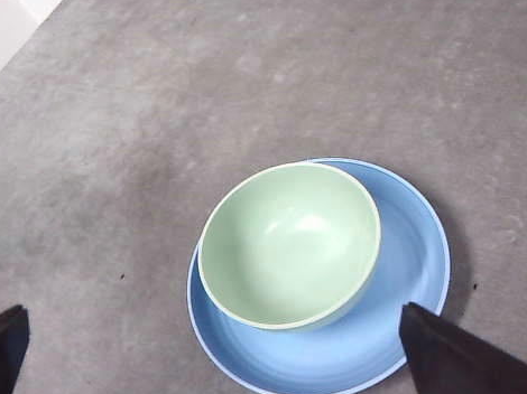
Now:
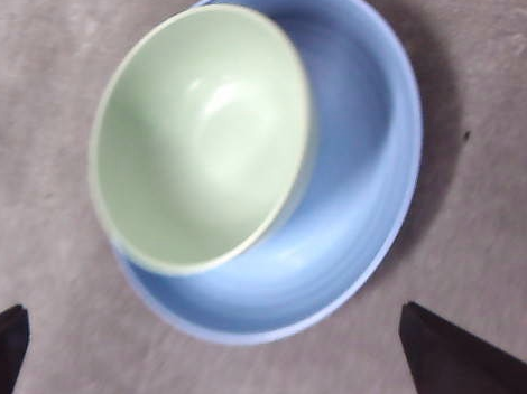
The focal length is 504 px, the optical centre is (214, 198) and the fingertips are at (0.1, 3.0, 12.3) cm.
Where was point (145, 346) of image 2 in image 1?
out of view
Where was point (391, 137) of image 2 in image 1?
[424, 274]
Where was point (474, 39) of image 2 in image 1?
[482, 228]
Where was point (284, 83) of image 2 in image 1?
[356, 226]
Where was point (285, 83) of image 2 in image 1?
[357, 226]
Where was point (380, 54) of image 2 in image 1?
[420, 220]
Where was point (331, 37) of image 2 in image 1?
[384, 207]
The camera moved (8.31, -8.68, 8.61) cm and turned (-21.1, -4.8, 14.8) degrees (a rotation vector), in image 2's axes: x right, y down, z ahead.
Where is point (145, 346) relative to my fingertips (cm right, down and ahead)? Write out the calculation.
In image 1: out of view, so can't triangulate
Depth ≈ 33.1 cm
Right of the camera = (x - centre x) × depth / focal length = (145 - 214) × 33.1 / 504 = -4.5 cm
Down from the camera = (y - centre y) × depth / focal length = (346 - 198) × 33.1 / 504 = 9.7 cm
Offset = (right, down, depth) - fingertips = (-4.5, 9.7, 33.1) - (0.1, 3.0, 12.3) = (-4.6, 6.7, 20.8) cm
Is that point where the fingertips would close? no
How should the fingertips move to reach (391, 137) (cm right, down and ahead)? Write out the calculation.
In image 1: (424, 274)
Lens distortion: small
Corrected for the turn = (424, 274) rotated by (21.1, 4.8, -14.8) degrees = (472, 20)
Disparity in y = 20 - 137 = -117 px
Pixels from centre = 20 - 198 = -178 px
Depth = (focal length × move down - pixels from centre × move ahead) / disparity = (504 × (-8.68) - (-178) × 8.61) / (-117) = (-4374.72 - (-1532.58)) / (-117) = -2842.14 / (-117) = 24.3 cm
Right of the camera = (x - centre x) × depth / focal length = (391 - 214) × 24.3 / 504 = 8.5 cm
Down from the camera = (y - centre y) × depth / focal length = (137 - 198) × 24.3 / 504 = -2.9 cm
Offset = (right, down, depth) - fingertips = (8.5, -2.9, 24.3) - (0.1, 3.0, 12.3) = (8.4, -5.9, 12.0) cm
Is that point where the fingertips would close? no
